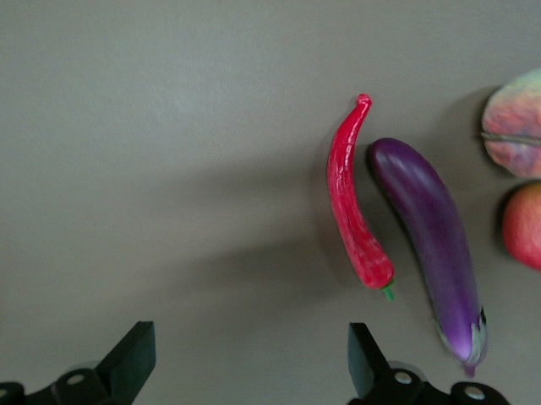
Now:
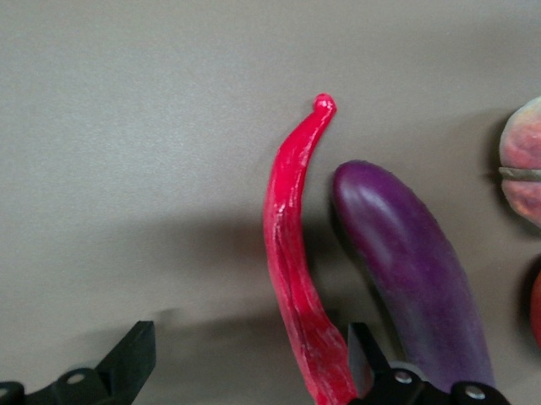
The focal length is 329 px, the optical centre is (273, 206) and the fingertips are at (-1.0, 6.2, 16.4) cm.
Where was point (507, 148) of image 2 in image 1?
[486, 121]
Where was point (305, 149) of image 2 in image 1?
[353, 133]
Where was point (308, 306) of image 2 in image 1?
[359, 227]
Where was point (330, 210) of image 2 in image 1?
[369, 168]
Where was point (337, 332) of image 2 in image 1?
[376, 241]
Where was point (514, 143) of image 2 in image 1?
[490, 118]
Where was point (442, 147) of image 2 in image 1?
[444, 119]
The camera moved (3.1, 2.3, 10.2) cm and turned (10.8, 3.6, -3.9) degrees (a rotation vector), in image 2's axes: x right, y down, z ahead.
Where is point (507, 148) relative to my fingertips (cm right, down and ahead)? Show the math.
In image 1: (486, 121)
Lens distortion: small
Corrected for the turn = (486, 121) rotated by (-10.8, -3.6, 3.9) degrees = (456, 200)
Parallax in y = 200 - 148 = 52 px
Pixels from centre = 200 - 206 = -6 px
Depth = (focal length * move down - pixels from centre * move ahead) / parallax = (329 * 2.3 - (-6) * 10.2) / 52 = (756.7 - (-61.2)) / 52 = 817.9 / 52 = 15.7 cm
Right of the camera = (x - centre x) * depth / focal length = (507 - 273) * 15.7 / 329 = 11.2 cm
Down from the camera = (y - centre y) * depth / focal length = (148 - 206) * 15.7 / 329 = -2.8 cm
Offset = (right, down, depth) - fingertips = (11.2, -2.8, 15.7) - (-1.0, 6.2, 16.4) = (12.2, -9.0, -0.7) cm
Between the fingers? no
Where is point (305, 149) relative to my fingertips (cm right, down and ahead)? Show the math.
In image 1: (353, 133)
Lens distortion: small
Corrected for the turn = (353, 133) rotated by (-10.8, -3.6, 3.9) degrees = (332, 201)
Parallax in y = 201 - 149 = 52 px
Pixels from centre = 201 - 206 = -5 px
Depth = (focal length * move down - pixels from centre * move ahead) / parallax = (329 * 2.3 - (-5) * 10.2) / 52 = (756.7 - (-51)) / 52 = 807.7 / 52 = 15.5 cm
Right of the camera = (x - centre x) * depth / focal length = (305 - 273) * 15.5 / 329 = 1.5 cm
Down from the camera = (y - centre y) * depth / focal length = (149 - 206) * 15.5 / 329 = -2.7 cm
Offset = (right, down, depth) - fingertips = (1.5, -2.7, 15.5) - (-1.0, 6.2, 16.4) = (2.5, -8.9, -0.9) cm
Between the fingers? no
